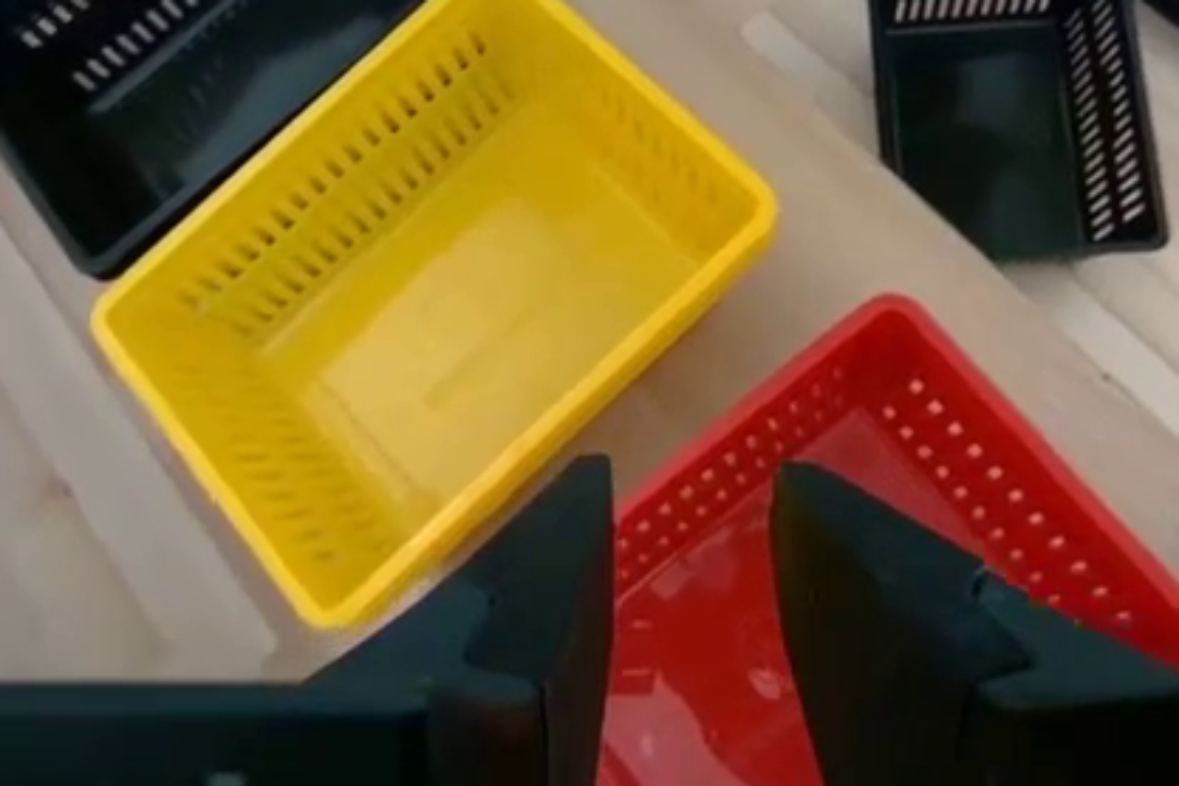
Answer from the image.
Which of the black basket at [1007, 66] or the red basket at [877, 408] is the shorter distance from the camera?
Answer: red basket
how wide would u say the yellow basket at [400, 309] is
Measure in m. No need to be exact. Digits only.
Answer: 0.15
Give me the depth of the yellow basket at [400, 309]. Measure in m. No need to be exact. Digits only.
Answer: 0.30
